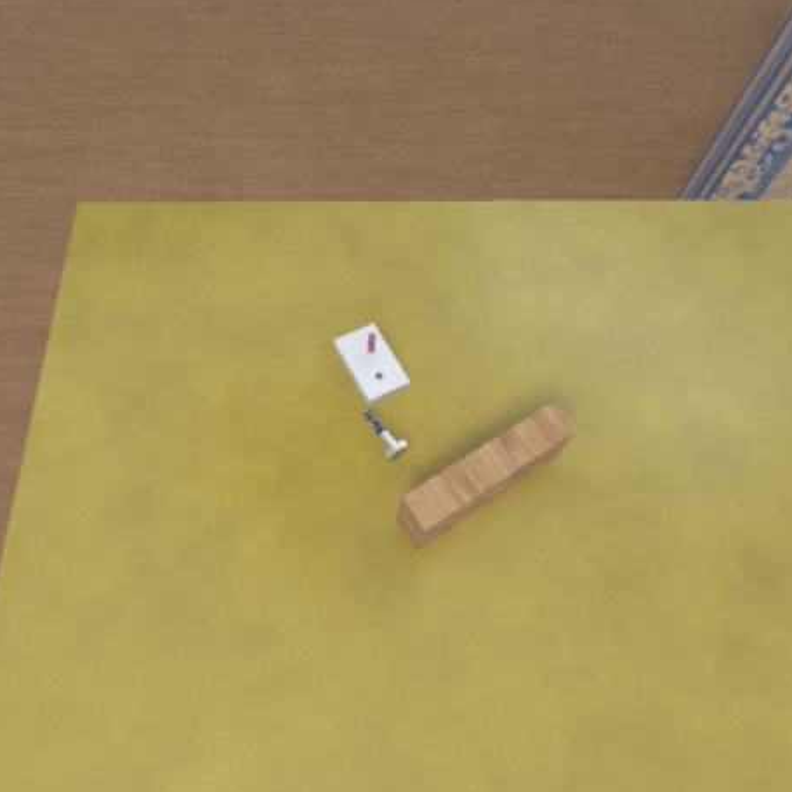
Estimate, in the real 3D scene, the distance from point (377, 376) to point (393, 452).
Approximately 7.5 centimetres.
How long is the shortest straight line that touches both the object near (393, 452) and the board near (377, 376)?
Approximately 0.7 centimetres.
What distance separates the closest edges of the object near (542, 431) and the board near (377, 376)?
Approximately 8.9 centimetres.
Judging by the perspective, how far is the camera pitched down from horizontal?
Approximately 63°.
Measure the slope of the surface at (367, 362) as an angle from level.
Approximately 1°.
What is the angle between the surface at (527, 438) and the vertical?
Approximately 90°.
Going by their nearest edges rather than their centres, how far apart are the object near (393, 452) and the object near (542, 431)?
Approximately 4.1 centimetres.
